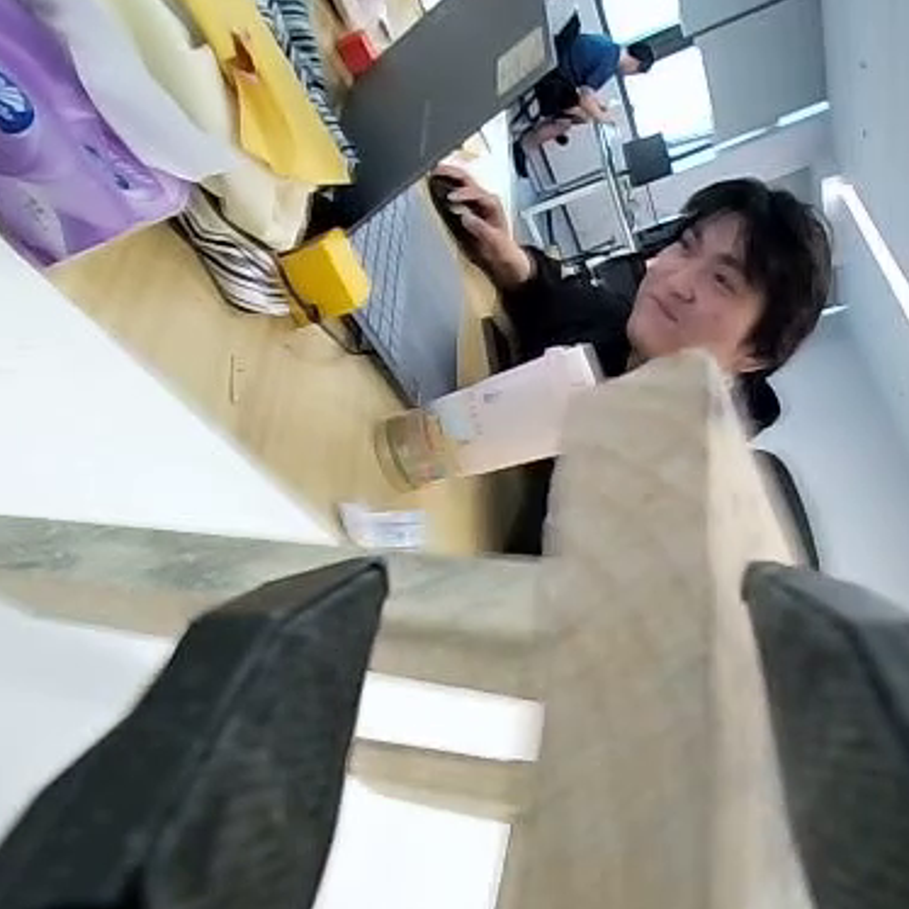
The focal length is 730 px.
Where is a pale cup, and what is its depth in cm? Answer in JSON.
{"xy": [484, 421], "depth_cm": 57.8}
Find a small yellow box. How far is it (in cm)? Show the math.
Location: (324, 273)
Edge pixels: (295, 295), (360, 263)
Size in pixels = √((360 − 295)² + (295 − 263)²) = 72 px
Actual size ≈ 5.0 cm
Depth = focal length × actual size ÷ size in pixels = 730 × 5.0 ÷ 72 = 50.7 cm
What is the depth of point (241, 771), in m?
0.06
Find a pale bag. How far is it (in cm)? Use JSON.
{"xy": [110, 15], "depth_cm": 30.2}
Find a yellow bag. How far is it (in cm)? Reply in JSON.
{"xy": [234, 15], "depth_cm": 41.3}
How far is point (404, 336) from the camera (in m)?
0.68
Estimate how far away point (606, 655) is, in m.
0.10
